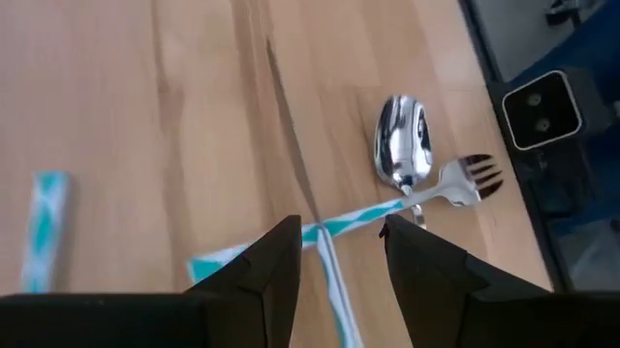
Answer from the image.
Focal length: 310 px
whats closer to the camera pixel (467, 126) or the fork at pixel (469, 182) The fork at pixel (469, 182) is nearer the lens.
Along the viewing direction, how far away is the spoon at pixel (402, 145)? 18.5cm.
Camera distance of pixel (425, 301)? It's roughly 7.6cm from the lens.
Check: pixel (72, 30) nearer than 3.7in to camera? Nope
